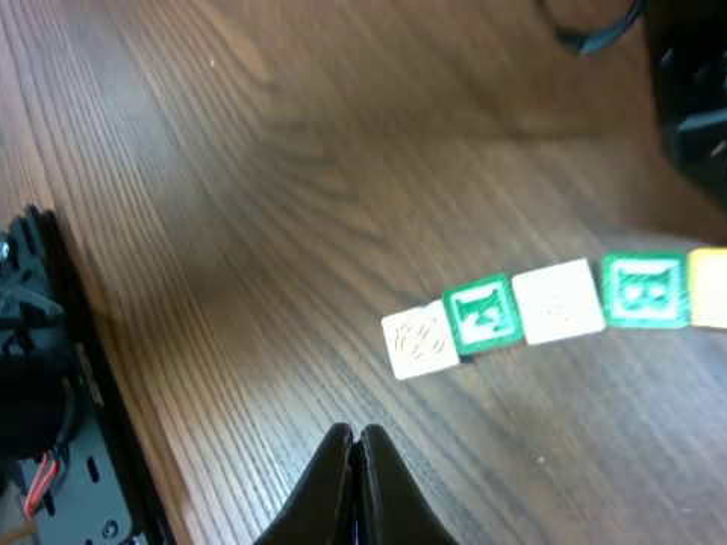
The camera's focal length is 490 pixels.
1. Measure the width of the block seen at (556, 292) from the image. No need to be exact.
To grasp the block seen at (556, 292), the gripper must open about 0.03 m.
